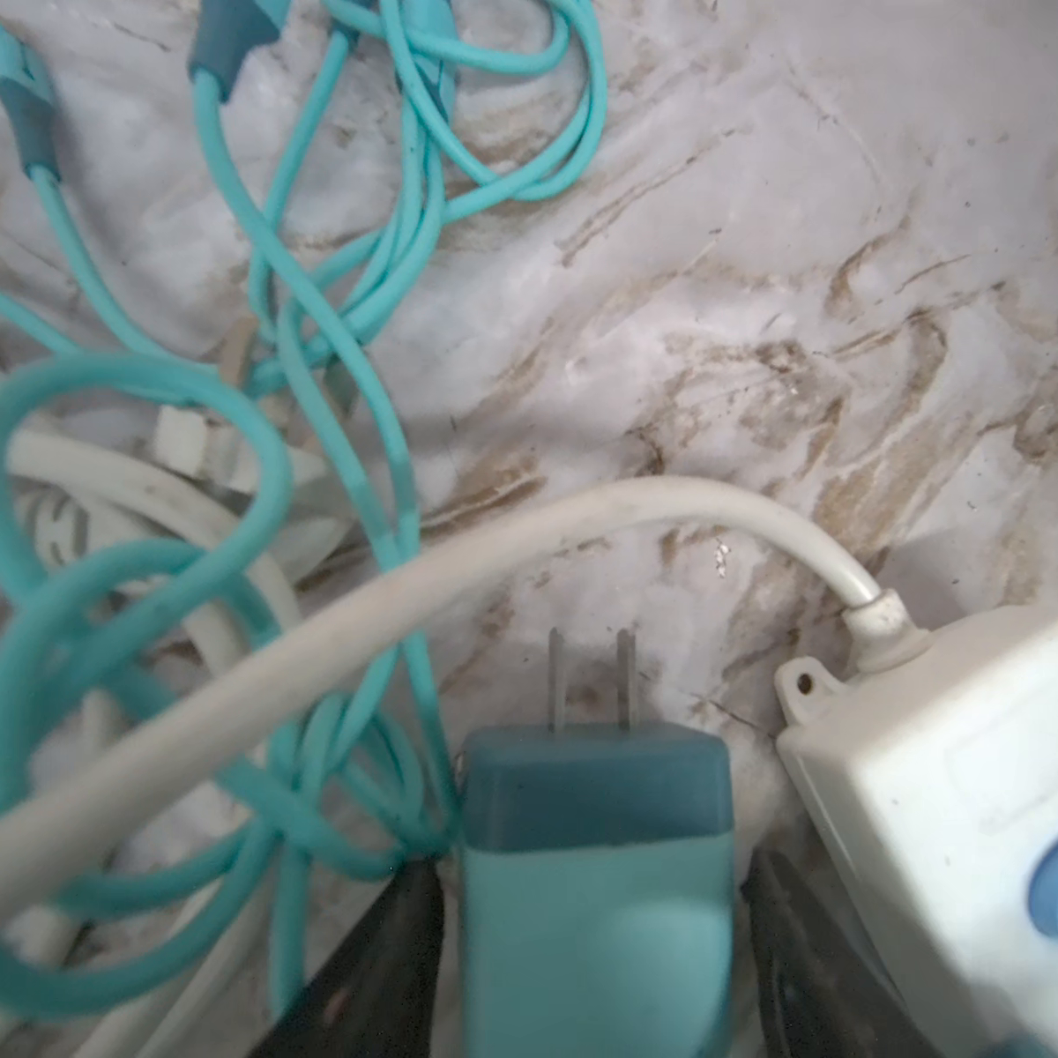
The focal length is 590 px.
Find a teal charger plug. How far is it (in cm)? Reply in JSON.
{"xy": [595, 878], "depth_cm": 8.1}
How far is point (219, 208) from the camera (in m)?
0.123
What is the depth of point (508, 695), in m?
0.114
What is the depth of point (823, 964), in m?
0.069
